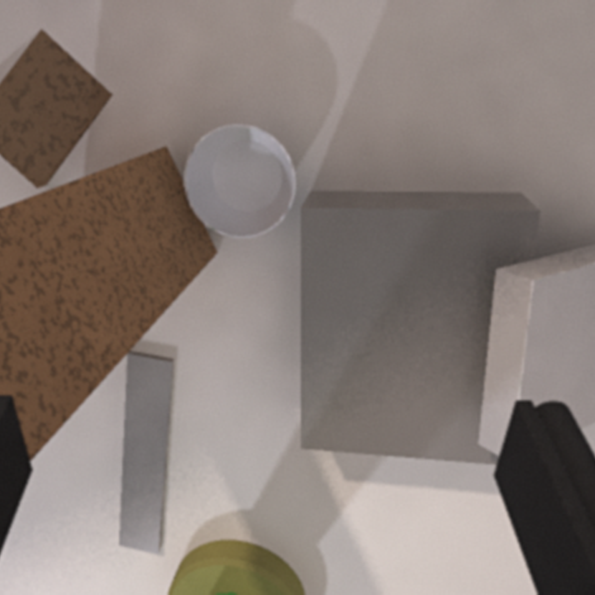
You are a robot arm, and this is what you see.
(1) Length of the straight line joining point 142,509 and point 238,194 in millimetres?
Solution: 216
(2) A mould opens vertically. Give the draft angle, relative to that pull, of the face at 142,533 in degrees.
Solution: 90
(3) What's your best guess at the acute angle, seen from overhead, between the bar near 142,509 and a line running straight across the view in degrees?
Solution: 82
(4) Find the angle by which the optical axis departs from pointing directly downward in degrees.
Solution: 21
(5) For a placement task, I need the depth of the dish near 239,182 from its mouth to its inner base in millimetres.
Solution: 20
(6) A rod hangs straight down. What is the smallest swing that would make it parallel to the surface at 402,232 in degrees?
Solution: 90
